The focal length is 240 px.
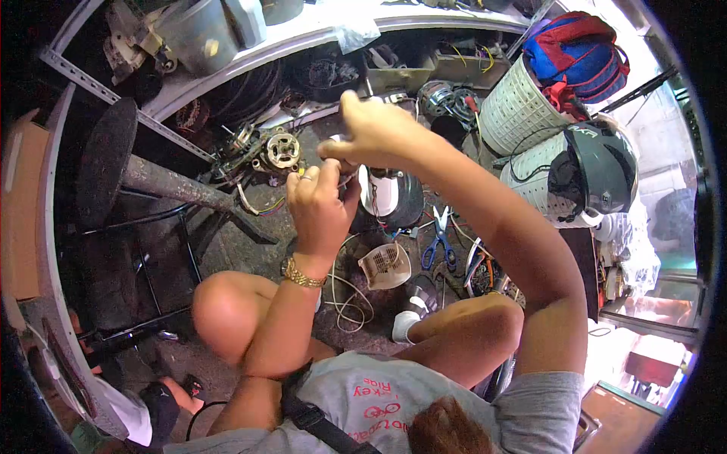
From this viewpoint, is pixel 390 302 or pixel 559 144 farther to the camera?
pixel 390 302

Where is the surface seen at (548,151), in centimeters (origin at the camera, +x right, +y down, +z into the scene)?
(53.1, -21.0, 45.2)

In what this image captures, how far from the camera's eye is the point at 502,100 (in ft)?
1.760

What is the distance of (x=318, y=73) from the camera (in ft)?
1.909

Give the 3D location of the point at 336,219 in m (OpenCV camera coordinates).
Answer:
(-0.021, -0.009, 0.265)

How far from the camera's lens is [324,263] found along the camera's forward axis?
0.290m

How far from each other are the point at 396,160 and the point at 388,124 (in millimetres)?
37

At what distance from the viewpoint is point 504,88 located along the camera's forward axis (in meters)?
0.508

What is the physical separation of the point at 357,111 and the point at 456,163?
0.376 feet

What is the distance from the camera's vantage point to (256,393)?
0.759 ft

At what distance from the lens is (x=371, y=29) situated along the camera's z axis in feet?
1.189

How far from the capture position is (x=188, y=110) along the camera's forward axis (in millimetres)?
469

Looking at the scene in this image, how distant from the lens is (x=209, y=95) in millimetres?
467

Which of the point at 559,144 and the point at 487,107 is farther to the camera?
the point at 487,107

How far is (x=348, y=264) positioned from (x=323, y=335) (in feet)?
0.829

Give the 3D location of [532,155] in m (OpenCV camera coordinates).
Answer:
(0.530, -0.216, 0.526)

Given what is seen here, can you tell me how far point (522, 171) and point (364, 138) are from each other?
619 mm

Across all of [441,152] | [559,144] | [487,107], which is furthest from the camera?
[487,107]

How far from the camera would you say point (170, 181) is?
36.5 centimetres

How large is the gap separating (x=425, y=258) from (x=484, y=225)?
545 millimetres

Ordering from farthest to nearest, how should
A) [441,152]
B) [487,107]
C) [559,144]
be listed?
[487,107], [559,144], [441,152]

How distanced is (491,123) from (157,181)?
3.060 ft
